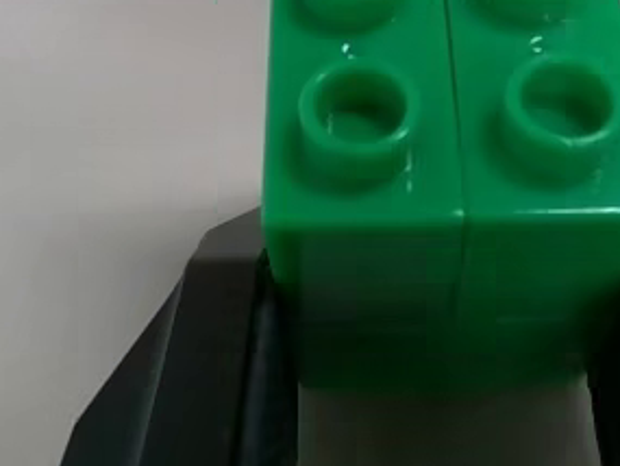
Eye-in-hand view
- What distance is pixel (436, 7) from the camera at?
A: 80 mm
B: 47 mm
- A
- How far is pixel (477, 101) located from pixel (562, 153)?
- 10 mm
- Based on this photo, what's the distance between pixel (62, 310) and the small green plastic cube located at (470, 125)?
A: 26 mm
B: 14 mm
C: 7 mm
D: 49 mm
- D
- Given 30 mm, is pixel (162, 430) nearer the camera than that?
A: Yes
B: No
- B
- Identify whichever of the small green plastic cube located at (470, 125) and pixel (62, 310) lies farther from the camera.
A: pixel (62, 310)
B: the small green plastic cube located at (470, 125)
- A
- Pixel (590, 258) — depth?
A: 276 mm
B: 36 mm
C: 140 mm
D: 71 mm
- D
- Range to pixel (477, 101)?
A: 40 mm
B: 73 mm
C: 22 mm
- B
- Is pixel (386, 53) less than 40 mm away from where the picture was taken?
A: No
B: Yes
- A
